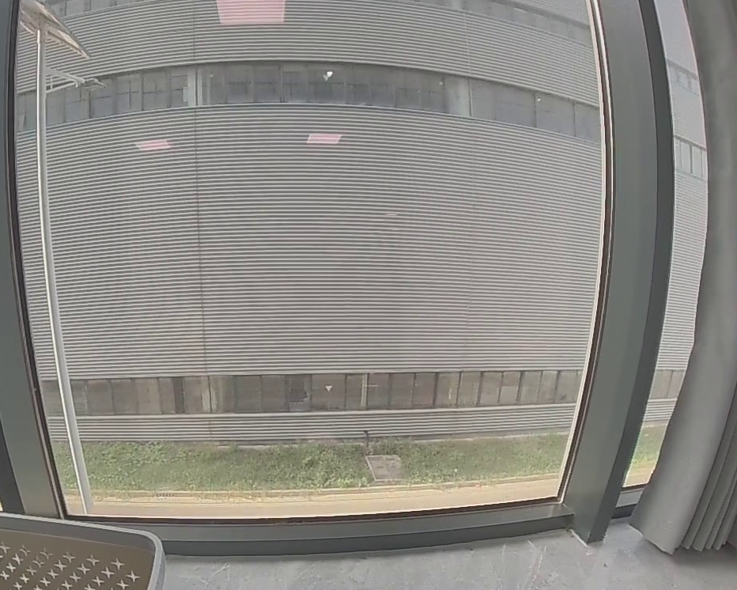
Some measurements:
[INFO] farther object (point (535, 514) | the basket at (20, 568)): point (535, 514)
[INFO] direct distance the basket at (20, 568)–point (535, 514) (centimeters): 122.5
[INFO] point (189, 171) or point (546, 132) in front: point (189, 171)
